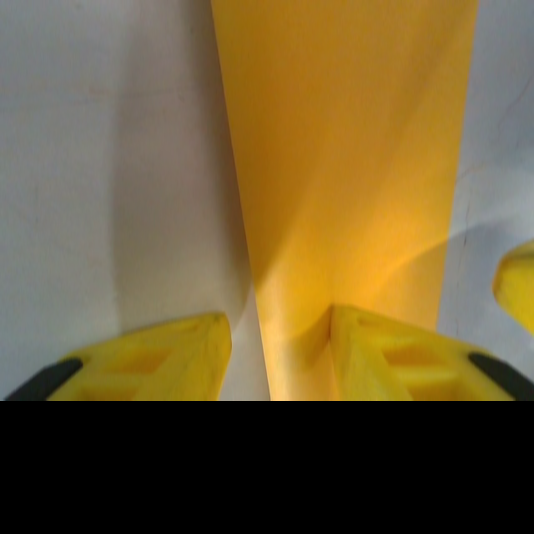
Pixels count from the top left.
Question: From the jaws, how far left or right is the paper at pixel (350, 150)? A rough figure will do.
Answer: Probably 0.02 m to the right.

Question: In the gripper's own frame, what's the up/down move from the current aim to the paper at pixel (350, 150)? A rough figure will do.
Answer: Roughly 0.04 m up.

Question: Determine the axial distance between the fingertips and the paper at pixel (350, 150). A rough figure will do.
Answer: 0.02 m forward.

